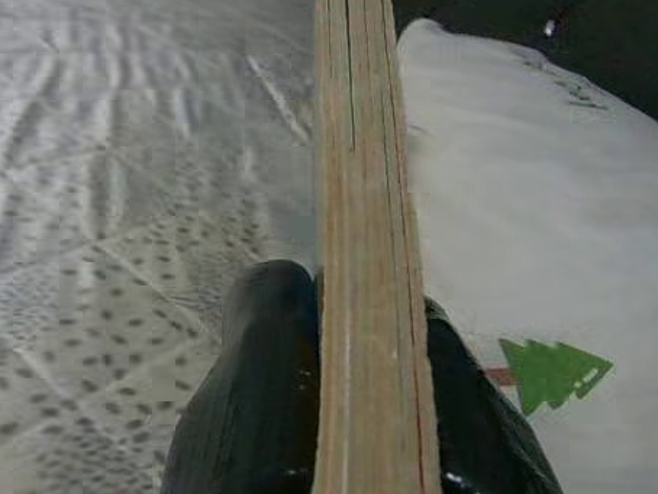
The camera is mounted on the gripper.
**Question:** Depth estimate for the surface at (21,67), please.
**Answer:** 56.5 centimetres.

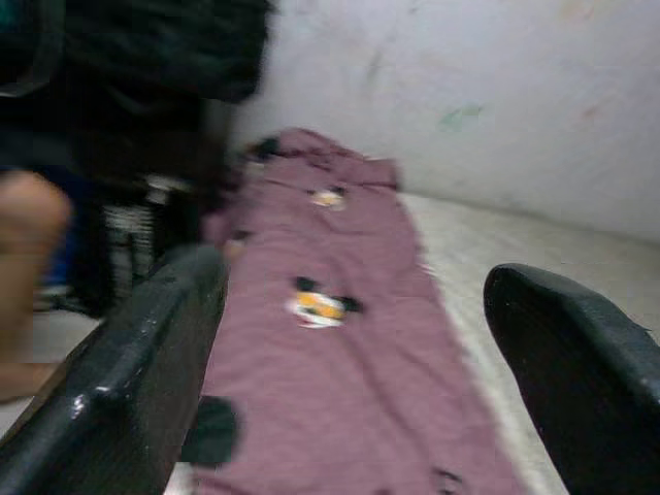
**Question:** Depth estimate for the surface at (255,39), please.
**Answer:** 92.4 centimetres.

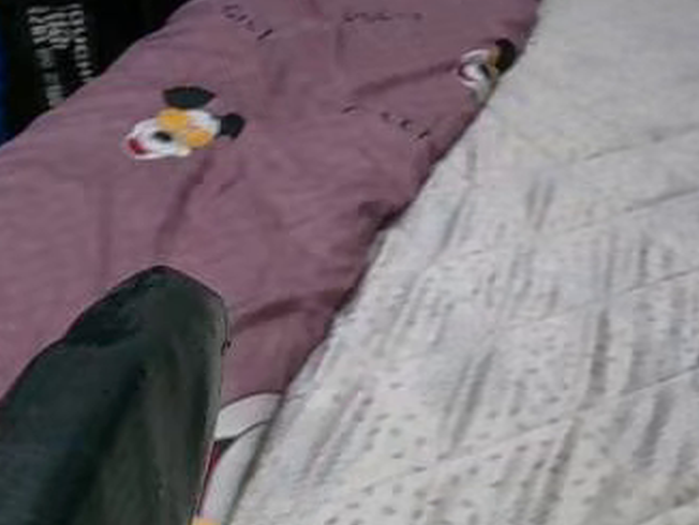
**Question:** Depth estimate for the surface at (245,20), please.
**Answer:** 107.1 centimetres.

